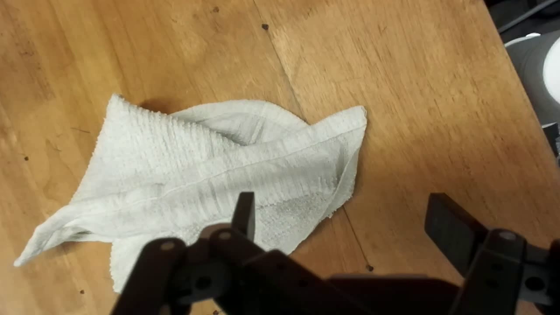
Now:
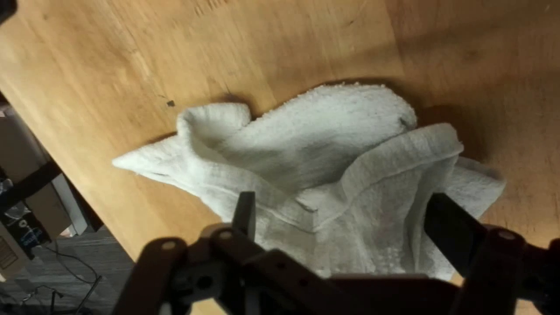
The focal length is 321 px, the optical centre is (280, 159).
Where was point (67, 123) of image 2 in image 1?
out of view
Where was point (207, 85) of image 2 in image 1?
[45, 145]
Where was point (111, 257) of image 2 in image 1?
out of view
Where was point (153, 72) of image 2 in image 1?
[18, 139]
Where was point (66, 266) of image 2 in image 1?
out of view
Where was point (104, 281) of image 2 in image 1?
out of view
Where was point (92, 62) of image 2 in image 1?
out of view
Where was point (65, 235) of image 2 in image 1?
out of view
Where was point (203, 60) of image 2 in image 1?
[43, 129]
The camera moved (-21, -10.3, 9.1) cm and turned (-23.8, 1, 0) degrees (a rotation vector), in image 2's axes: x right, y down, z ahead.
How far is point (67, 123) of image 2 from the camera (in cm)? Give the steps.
Match in image 1: out of view, so can't triangulate
Depth ≈ 27.1 cm
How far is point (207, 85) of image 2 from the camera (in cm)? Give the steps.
Match in image 1: (45, 145)
Lens distortion: small
Corrected for the turn = (45, 145) rotated by (23.8, -1, 0) degrees = (8, -1)
Parallax in x = 8 - 207 = -199 px
Pixels from centre = 8 - 280 = -272 px
Depth = (focal length · move right - pixels from centre · move ahead) / parallax = (321 · (-21) - (-272) · 9.1) / (-199) = (-6741 - (-2475.2)) / (-199) = -4265.8 / (-199) = 21.4 cm
